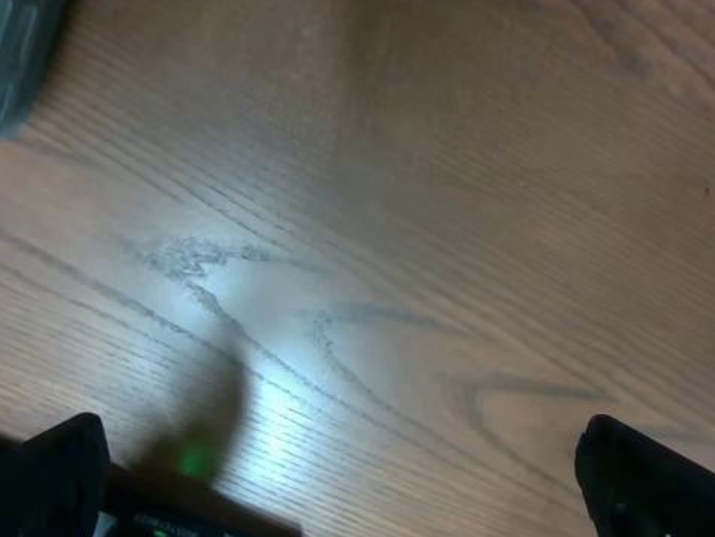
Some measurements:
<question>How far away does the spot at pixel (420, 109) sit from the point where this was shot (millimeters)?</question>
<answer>285 mm</answer>
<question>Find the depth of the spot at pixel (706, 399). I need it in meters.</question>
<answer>0.352 m</answer>
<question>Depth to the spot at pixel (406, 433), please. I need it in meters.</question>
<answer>0.345 m</answer>
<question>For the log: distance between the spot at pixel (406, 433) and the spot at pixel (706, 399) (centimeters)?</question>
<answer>21.3 cm</answer>
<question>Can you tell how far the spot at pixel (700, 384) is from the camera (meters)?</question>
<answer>0.348 m</answer>
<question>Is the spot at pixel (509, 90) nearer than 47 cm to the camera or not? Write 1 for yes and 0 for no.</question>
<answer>1</answer>
